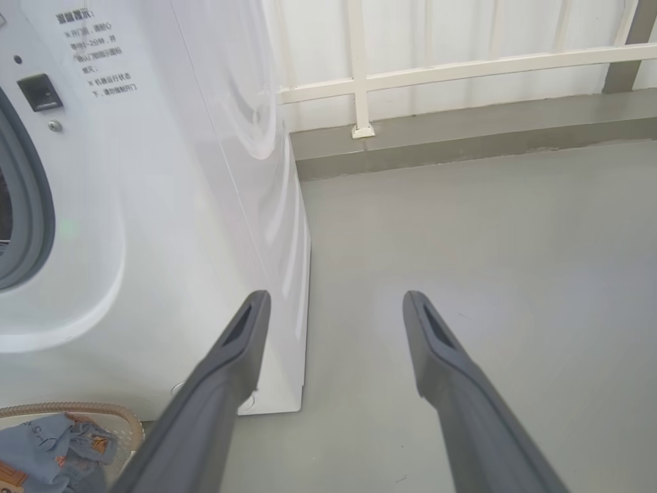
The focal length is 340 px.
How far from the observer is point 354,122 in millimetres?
1056

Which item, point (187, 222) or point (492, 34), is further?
point (492, 34)

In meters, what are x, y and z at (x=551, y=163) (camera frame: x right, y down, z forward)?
(0.610, -0.226, 0.898)

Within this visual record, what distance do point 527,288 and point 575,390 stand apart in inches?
7.51

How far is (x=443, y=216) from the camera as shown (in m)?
0.792

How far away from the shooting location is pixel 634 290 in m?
0.552

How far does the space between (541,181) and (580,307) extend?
41.4 centimetres

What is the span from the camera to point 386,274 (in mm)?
674

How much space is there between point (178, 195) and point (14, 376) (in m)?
0.384

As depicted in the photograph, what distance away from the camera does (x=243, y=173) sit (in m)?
0.324

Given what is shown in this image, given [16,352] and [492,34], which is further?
[492,34]

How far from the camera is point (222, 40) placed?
0.289 meters

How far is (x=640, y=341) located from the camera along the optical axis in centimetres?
48.5

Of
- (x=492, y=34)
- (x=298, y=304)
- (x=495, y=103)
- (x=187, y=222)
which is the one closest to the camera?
(x=187, y=222)

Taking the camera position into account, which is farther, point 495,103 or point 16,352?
point 495,103

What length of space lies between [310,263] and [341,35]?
604 mm

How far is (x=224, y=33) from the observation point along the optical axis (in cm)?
29.7

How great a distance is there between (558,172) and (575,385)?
613 mm

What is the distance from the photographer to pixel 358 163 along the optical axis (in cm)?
98.5

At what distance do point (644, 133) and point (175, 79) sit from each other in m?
1.242

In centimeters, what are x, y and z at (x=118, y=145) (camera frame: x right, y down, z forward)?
(-13.9, -6.7, 22.1)

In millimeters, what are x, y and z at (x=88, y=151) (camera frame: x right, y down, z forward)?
(-176, -70, 241)

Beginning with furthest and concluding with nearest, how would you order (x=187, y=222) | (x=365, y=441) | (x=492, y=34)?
(x=492, y=34) → (x=365, y=441) → (x=187, y=222)
